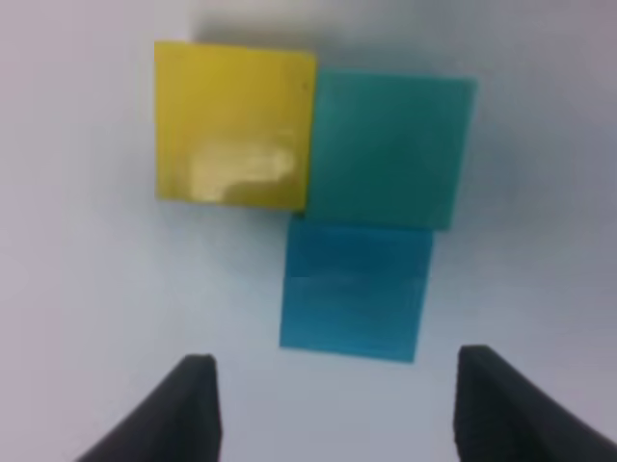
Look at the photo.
Along the camera's viewing axis, the yellow cube at pixel column 234, row 125 is fifteen centimetres out.
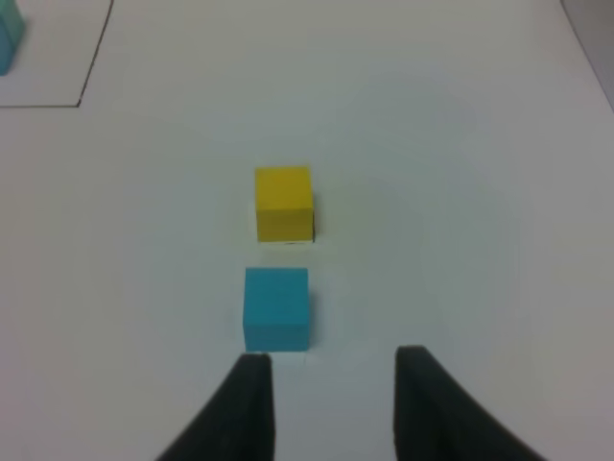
Along the camera's viewing axis, the yellow cube is forty-one centimetres out.
